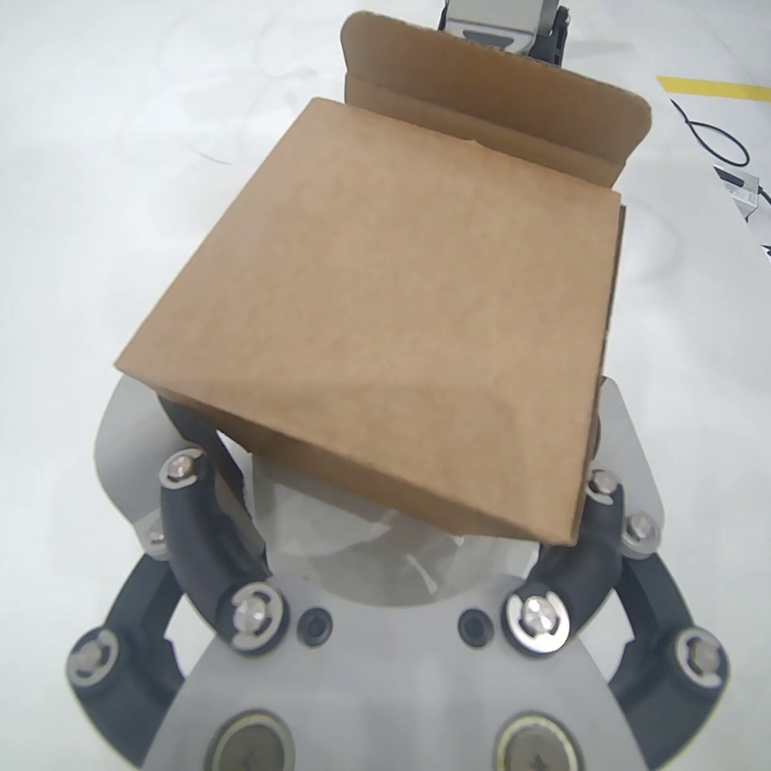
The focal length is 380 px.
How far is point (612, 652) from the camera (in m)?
0.115
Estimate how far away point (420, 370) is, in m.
0.079
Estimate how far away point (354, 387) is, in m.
0.077
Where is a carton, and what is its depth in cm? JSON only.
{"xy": [392, 321], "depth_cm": 8.3}
